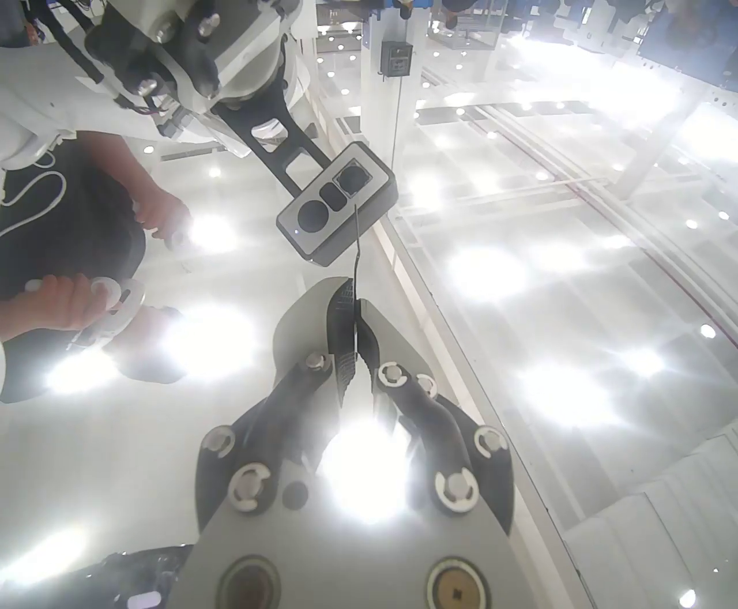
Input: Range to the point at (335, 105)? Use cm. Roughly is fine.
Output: 624
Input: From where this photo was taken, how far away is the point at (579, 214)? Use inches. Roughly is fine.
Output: 180
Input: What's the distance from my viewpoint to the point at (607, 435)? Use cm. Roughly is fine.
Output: 341
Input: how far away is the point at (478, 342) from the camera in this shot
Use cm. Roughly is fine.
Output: 431
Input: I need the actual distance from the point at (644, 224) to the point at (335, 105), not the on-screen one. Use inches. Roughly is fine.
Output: 256
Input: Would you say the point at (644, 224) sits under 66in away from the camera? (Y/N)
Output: N
